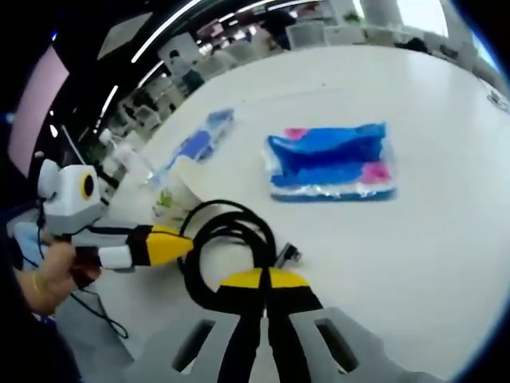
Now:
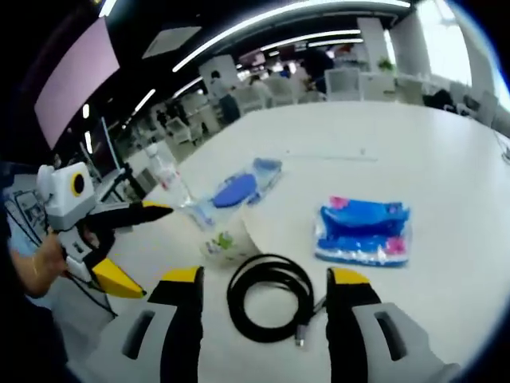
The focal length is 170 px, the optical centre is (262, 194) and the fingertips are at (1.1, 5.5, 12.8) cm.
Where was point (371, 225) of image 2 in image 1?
[338, 149]
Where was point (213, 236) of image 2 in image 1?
[157, 198]
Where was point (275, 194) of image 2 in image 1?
[229, 143]
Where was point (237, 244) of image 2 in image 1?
[178, 200]
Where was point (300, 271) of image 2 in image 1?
[255, 219]
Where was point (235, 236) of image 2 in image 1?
[174, 191]
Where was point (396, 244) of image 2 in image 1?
[376, 170]
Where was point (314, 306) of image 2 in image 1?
[277, 257]
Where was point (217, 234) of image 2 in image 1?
[159, 194]
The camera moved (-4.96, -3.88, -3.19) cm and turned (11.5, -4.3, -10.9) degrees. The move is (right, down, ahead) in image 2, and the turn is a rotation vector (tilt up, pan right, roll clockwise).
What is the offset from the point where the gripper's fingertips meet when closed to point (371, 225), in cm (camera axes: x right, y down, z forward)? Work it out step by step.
In image 1: (338, 149)
Lens distortion: too large to triangulate
Depth ≈ 18.2 cm
Right of the camera ≈ 14.0 cm
Down from the camera ≈ 3.9 cm
Offset = (right, down, depth) − fingertips = (14.0, 3.9, 18.2) − (1.1, 5.5, 12.8) = (12.9, -1.6, 5.4) cm
Would the fingertips close on that exact spot? no
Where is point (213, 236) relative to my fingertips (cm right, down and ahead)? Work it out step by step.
In image 1: (157, 198)
Lens distortion: too large to triangulate
Depth ≈ 21.4 cm
Right of the camera ≈ -6.6 cm
Down from the camera ≈ 5.6 cm
Offset = (right, down, depth) − fingertips = (-6.6, 5.6, 21.4) − (1.1, 5.5, 12.8) = (-7.7, 0.1, 8.6) cm
Would the fingertips close on that exact spot? no
